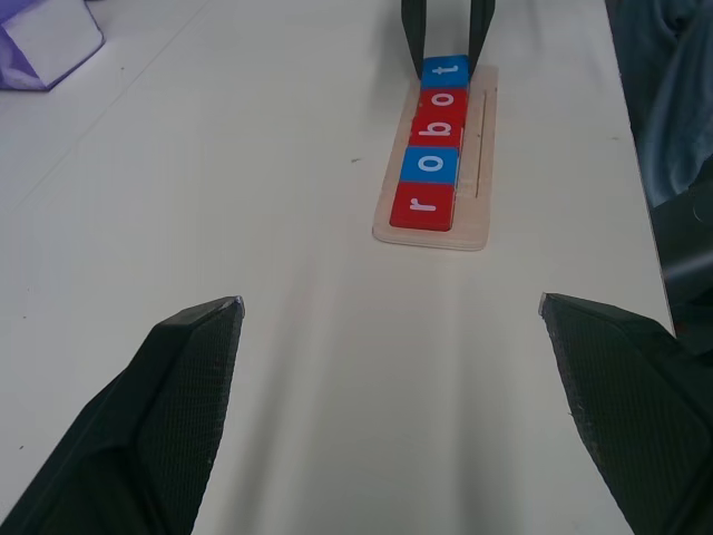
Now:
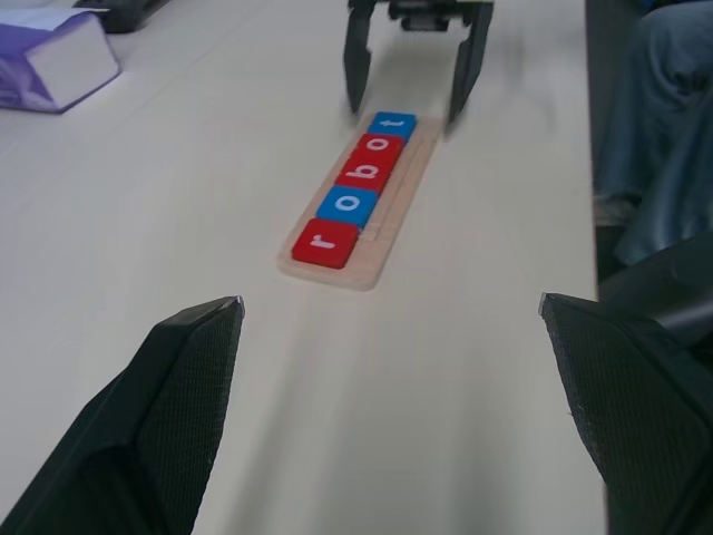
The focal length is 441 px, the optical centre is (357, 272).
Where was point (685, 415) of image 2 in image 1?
on the gripper
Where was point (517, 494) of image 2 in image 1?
hidden
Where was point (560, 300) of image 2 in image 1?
on the gripper
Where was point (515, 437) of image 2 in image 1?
hidden
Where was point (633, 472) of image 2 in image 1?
on the gripper
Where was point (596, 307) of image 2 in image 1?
on the gripper
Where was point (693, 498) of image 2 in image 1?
on the gripper
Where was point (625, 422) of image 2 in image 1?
on the gripper
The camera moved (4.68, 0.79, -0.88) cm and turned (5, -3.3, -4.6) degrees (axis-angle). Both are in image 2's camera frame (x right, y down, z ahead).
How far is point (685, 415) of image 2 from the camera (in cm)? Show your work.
Match in image 1: it moves with the camera, so can't triangulate
Estimated depth ≈ 6.0 cm
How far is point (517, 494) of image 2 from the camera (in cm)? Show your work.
Match in image 1: hidden, so can't triangulate
Estimated depth ≈ 16.0 cm
